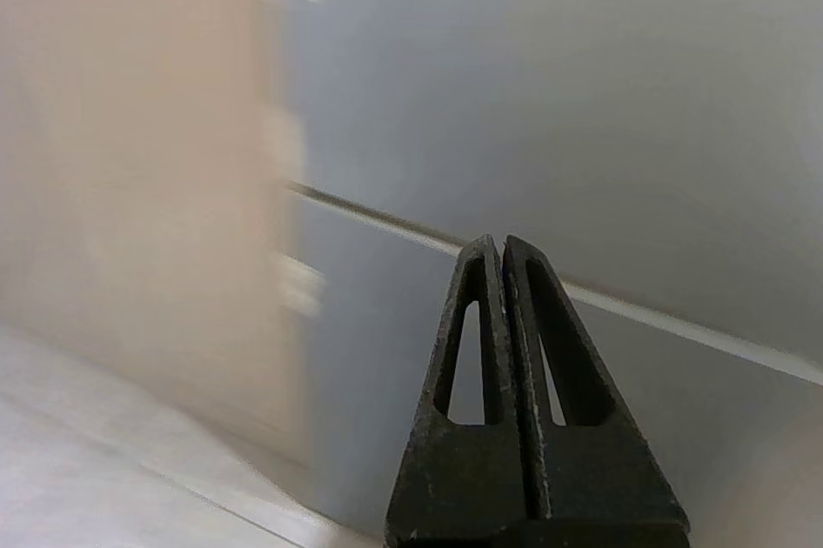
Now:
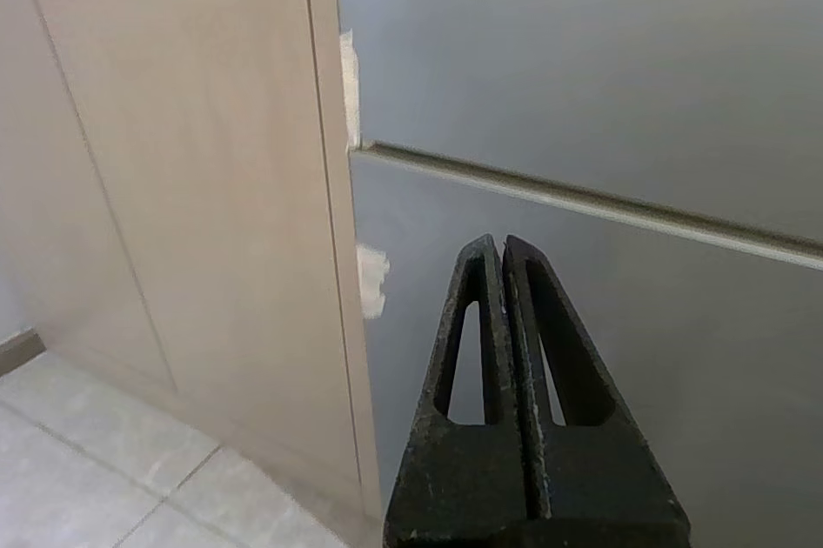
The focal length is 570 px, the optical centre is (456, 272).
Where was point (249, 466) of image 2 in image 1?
[186, 418]
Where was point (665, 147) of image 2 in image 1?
[517, 222]
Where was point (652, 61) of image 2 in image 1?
[508, 168]
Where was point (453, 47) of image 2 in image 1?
[370, 134]
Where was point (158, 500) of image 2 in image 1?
[102, 449]
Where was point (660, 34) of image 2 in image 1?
[513, 152]
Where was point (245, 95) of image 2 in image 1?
[194, 119]
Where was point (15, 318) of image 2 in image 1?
out of view
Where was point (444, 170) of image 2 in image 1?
[362, 215]
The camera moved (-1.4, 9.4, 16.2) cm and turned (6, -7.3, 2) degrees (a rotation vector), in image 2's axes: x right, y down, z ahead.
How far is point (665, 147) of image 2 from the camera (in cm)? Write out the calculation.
Match in image 1: (517, 222)
Lens distortion: small
With the camera's turn undone = (517, 222) rotated by (-6, 7.3, -2) degrees = (591, 278)
Parallax in y = 278 - 147 = 131 px
Pixels from centre = 278 - 272 = 6 px
Depth = (focal length * move down - pixels from centre * move ahead) / parallax = (570 * 9.4 - 6 * 16.2) / 131 = (5358 - 97.2) / 131 = 5260.8 / 131 = 40.2 cm
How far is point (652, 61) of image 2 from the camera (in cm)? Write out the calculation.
Match in image 1: (508, 168)
Lens distortion: small
With the camera's turn undone = (508, 168) rotated by (-6, 7.3, -2) degrees = (579, 224)
Parallax in y = 224 - 61 = 163 px
Pixels from centre = 224 - 272 = -48 px
Depth = (focal length * move down - pixels from centre * move ahead) / parallax = (570 * 9.4 - (-48) * 16.2) / 163 = (5358 - (-777.6)) / 163 = 6135.6 / 163 = 37.6 cm
